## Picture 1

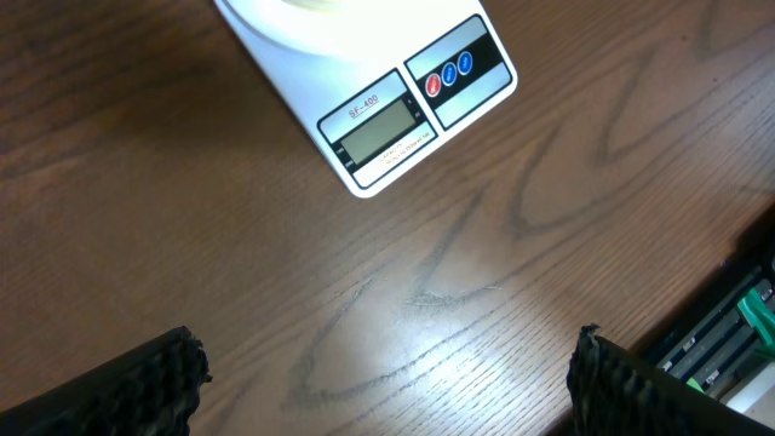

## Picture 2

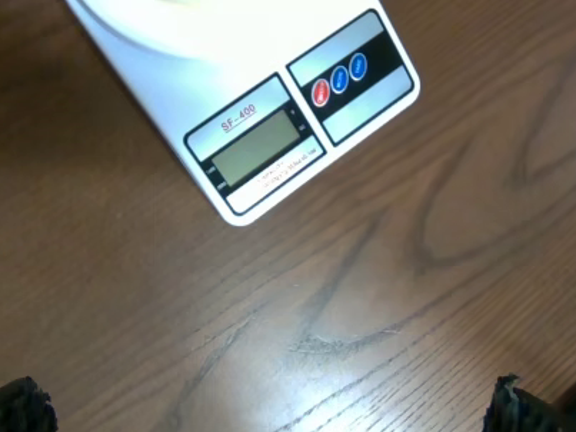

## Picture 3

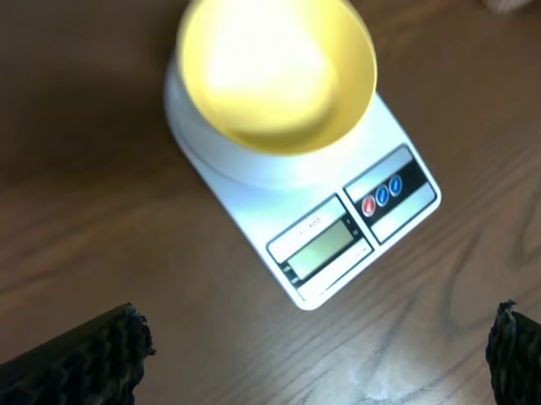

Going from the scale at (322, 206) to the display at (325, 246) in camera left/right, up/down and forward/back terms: 2 millimetres to the right, 31 millimetres down and 0 millimetres back.
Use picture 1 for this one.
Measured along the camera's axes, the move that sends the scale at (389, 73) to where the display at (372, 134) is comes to 11 millimetres to the left, 41 millimetres down and 3 millimetres forward.
